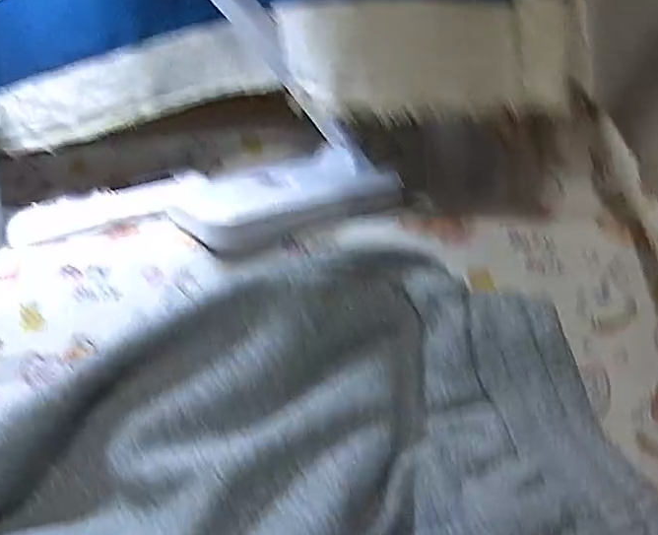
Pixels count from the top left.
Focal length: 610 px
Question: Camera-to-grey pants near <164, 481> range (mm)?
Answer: 233

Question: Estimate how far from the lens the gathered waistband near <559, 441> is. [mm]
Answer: 255

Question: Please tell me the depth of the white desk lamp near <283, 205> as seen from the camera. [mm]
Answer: 336

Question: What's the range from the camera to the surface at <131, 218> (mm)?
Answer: 373

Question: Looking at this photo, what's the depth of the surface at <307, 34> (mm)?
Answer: 262

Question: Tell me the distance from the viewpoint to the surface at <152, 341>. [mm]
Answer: 264

